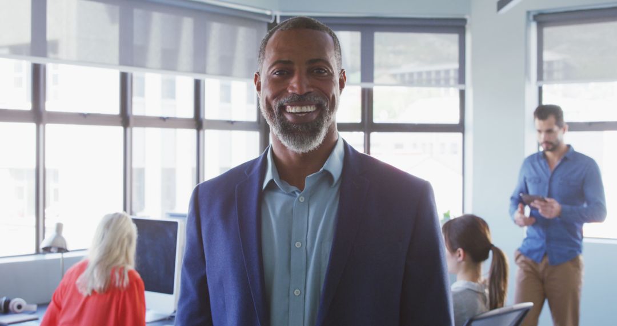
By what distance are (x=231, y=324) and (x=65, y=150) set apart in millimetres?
3346

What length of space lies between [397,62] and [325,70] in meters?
4.22

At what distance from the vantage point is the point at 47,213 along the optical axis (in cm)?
412

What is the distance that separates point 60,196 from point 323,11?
8.78ft

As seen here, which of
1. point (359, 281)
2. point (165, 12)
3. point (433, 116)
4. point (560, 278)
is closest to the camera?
point (359, 281)

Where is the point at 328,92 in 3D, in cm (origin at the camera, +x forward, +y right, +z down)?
(133, 4, -15)

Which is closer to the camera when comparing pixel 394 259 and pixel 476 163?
pixel 394 259

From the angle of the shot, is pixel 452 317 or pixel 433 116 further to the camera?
pixel 433 116

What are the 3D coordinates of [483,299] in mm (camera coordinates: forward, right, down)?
(2555, 738, 579)

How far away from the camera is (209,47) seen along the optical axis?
495cm

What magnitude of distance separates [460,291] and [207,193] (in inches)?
59.0

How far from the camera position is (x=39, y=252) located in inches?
159

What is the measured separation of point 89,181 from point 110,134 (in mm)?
377

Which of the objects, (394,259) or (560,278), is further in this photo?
(560,278)

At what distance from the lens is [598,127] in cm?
496

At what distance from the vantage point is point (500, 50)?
17.0 feet

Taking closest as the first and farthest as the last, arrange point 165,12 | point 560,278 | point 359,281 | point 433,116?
point 359,281 → point 560,278 → point 165,12 → point 433,116

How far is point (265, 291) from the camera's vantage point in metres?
1.27

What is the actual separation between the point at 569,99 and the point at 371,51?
5.68ft

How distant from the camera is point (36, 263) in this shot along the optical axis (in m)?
3.81

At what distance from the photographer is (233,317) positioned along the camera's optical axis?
128cm

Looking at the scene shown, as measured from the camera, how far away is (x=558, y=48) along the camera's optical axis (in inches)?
199

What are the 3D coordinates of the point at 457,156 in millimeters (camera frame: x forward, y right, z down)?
(5602, 1386, -56)
